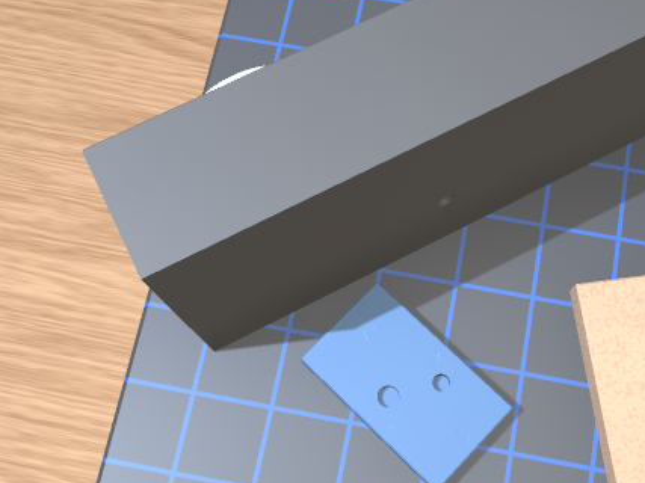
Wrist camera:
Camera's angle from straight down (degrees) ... 19 deg
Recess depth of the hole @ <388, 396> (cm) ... 0.3cm
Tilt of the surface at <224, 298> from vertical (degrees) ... 0 deg
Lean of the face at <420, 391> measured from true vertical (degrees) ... 90 deg
